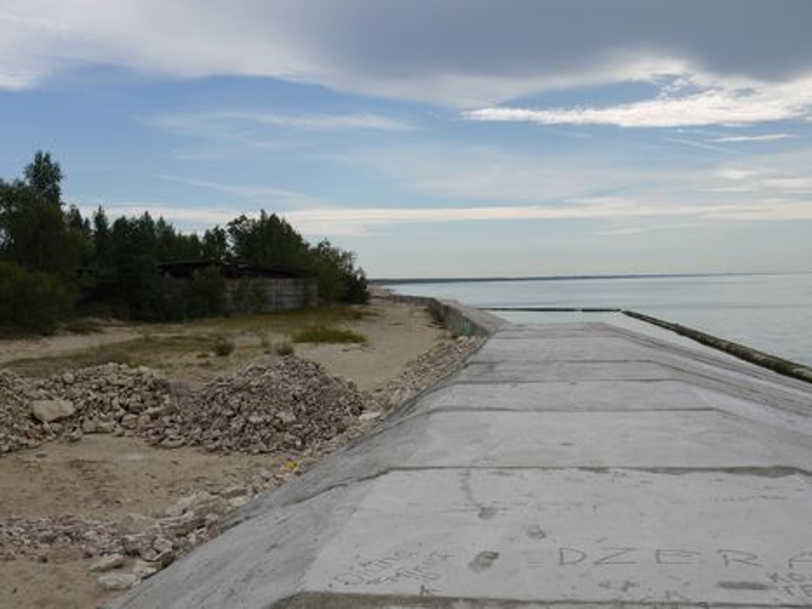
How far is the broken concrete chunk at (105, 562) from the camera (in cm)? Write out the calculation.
Endpoints: (89, 567), (125, 558)
True span ~ 26.8 cm
Apparent span = sqrt((125 - 89)**2 + (567 - 558)**2) = 37 px
Focal length ~ 840 px
Distance from the camera = focal length * true span / apparent span = 840 * 26.8 / 37 = 608.4 cm
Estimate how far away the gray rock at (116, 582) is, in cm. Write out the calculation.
Endpoints: (97, 581), (140, 581)
True span ~ 29.1 cm
Apparent span = 140 - 97 = 43 px
Distance from the camera = focal length * true span / apparent span = 840 * 29.1 / 43 = 568.5 cm
